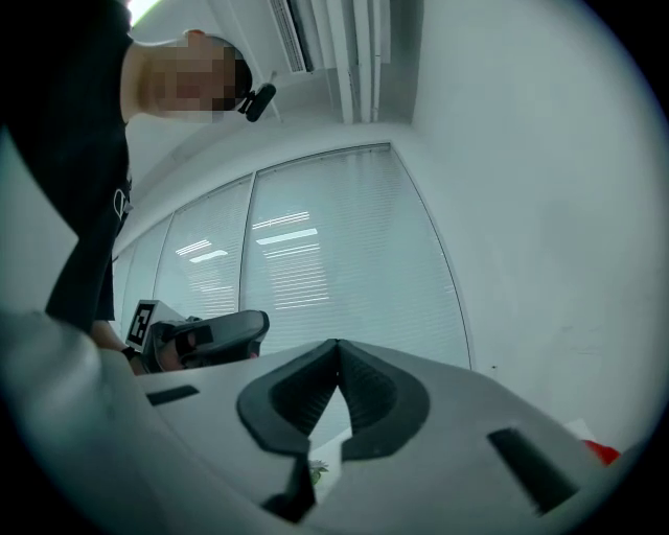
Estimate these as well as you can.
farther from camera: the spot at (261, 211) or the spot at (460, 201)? spot at (261, 211)
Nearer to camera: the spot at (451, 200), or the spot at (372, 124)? spot at (451, 200)
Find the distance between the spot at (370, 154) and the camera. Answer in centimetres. 102.1
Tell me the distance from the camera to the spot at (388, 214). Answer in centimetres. 81.9
